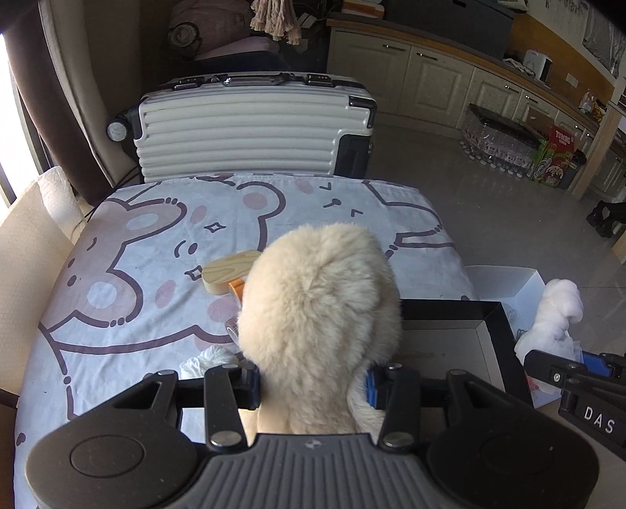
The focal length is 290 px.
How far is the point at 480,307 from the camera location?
0.349 meters

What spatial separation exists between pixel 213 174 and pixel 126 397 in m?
0.562

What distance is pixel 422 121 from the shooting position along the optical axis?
4.088 feet

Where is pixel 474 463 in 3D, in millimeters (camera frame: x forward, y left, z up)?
(48, -36, -39)

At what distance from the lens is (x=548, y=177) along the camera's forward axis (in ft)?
3.845

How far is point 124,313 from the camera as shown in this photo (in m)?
0.354

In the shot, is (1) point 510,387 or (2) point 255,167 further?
(2) point 255,167

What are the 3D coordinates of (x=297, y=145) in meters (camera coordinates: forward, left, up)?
(0.527, 0.028, 0.275)

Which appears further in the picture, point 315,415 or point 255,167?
point 255,167

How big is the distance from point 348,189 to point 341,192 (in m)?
0.019

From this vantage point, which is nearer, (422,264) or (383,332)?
(383,332)

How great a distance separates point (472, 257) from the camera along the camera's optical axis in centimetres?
74.2

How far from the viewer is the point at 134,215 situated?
1.576ft

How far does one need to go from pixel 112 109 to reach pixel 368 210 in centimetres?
58.4

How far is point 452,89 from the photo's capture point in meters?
1.081

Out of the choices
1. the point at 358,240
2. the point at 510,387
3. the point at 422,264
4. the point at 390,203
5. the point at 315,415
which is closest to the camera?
the point at 315,415

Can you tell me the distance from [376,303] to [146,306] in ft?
1.175

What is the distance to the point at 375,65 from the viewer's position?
102.4cm

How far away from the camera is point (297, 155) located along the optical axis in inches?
21.46

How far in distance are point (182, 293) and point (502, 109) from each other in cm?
173.2

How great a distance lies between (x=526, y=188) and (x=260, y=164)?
1.349 m

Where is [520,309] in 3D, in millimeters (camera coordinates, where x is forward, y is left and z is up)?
(617, -543, -60)

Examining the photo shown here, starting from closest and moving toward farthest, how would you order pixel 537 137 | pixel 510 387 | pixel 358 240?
pixel 358 240 → pixel 510 387 → pixel 537 137
